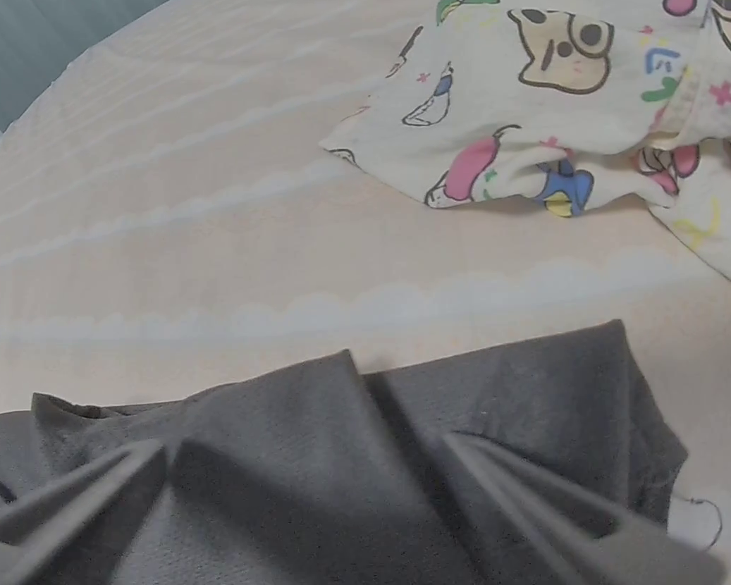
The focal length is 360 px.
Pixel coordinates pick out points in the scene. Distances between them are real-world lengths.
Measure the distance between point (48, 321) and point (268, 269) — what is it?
16.7 cm

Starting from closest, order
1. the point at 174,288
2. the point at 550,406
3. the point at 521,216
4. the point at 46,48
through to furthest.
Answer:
the point at 550,406 → the point at 521,216 → the point at 174,288 → the point at 46,48

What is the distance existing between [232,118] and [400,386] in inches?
8.64

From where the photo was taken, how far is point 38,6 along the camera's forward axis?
3.018ft

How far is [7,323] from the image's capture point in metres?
0.196

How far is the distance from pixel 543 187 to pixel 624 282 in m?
0.042

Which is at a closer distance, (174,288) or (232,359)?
(232,359)

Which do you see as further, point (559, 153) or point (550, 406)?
point (559, 153)

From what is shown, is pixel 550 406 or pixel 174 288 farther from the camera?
pixel 174 288

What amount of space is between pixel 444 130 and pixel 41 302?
0.901 feet

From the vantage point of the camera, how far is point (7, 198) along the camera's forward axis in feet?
1.105

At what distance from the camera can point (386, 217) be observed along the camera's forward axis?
150mm

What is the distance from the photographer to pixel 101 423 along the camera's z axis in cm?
11.0

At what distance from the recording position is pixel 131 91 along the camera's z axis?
35.6 centimetres

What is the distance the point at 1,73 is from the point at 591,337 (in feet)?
8.467

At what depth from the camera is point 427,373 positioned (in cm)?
10.9

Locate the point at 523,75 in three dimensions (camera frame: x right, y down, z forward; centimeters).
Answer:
(6.2, -7.8, 11.9)

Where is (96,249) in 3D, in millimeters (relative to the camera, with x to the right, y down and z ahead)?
(-178, -26, 201)

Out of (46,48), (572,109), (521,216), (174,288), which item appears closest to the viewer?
(572,109)

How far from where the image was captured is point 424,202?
147 mm

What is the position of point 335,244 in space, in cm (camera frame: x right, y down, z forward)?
(-1.2, -2.0, 15.0)

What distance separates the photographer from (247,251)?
162 mm

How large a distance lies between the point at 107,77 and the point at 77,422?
2.128 ft
